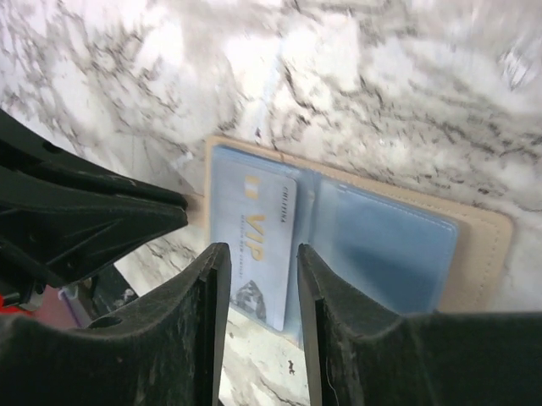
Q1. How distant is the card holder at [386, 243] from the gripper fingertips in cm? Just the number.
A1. 5.0

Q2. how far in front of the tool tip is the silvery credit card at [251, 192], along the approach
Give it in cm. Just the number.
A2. 4.6

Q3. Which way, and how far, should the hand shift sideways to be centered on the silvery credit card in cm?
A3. 0.7 left

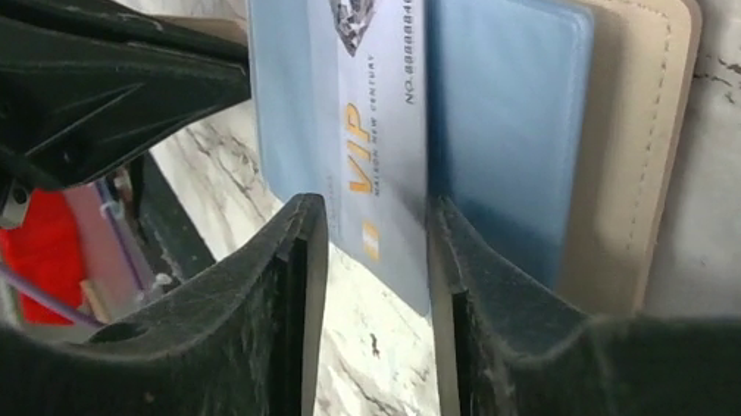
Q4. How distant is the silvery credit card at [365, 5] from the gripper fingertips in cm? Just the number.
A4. 4.8

